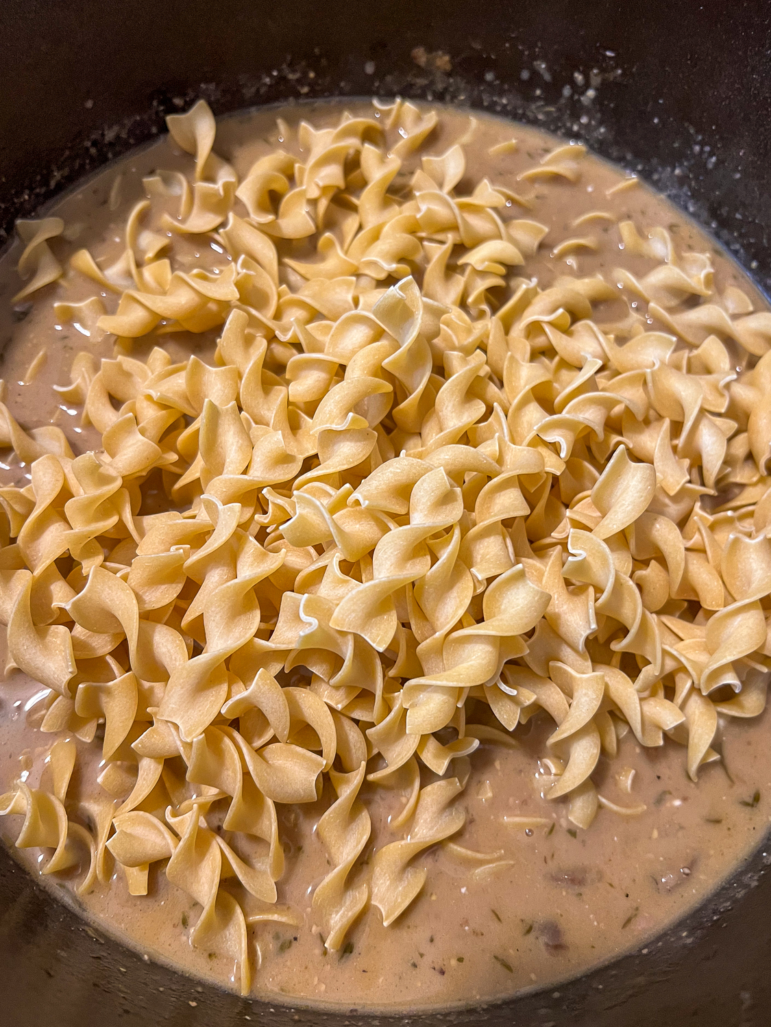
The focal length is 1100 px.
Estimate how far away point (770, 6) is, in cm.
31.9
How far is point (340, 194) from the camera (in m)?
0.336
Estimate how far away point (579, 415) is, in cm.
28.0
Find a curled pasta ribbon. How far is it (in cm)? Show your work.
Location: (343, 854)
Endpoints: (333, 949), (353, 770)
Apparent span = √((353 − 333)² + (949 − 770)²) = 180 px
Real span ≈ 4.2 cm
Distance = focal length × real span ÷ apparent span = 1100 × 4.2 ÷ 180 = 25.7 cm
